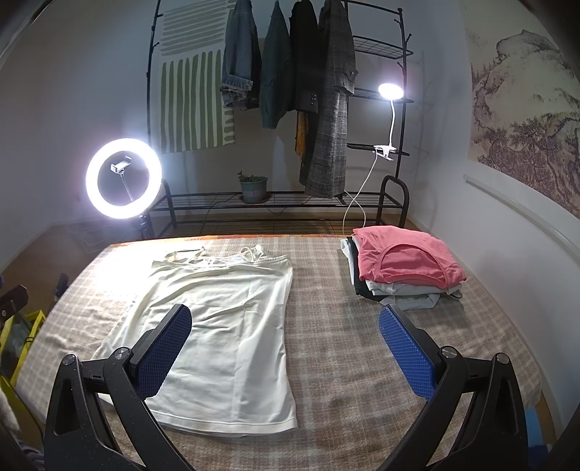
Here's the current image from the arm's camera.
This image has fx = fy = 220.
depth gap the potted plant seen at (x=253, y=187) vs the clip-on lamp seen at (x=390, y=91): 43 cm
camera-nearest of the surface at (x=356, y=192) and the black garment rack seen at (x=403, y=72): The black garment rack seen at (x=403, y=72)
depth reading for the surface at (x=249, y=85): 69 cm
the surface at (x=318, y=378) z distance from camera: 28 cm
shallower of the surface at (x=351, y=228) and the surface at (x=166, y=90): The surface at (x=166, y=90)
